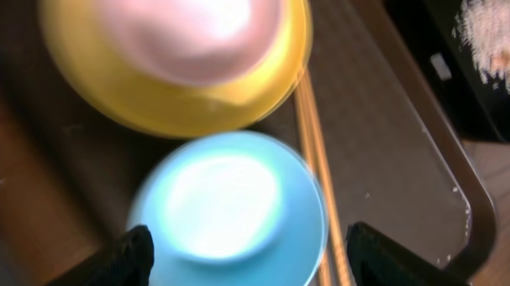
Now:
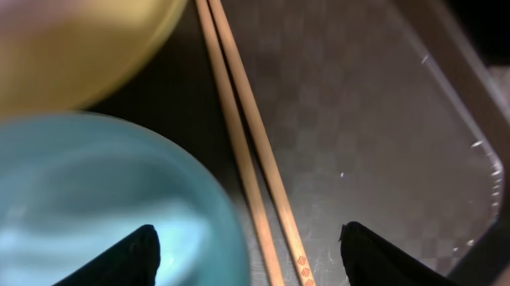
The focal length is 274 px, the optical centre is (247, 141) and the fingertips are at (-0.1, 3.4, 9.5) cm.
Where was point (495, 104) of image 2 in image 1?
[468, 164]
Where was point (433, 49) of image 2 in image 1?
[428, 126]
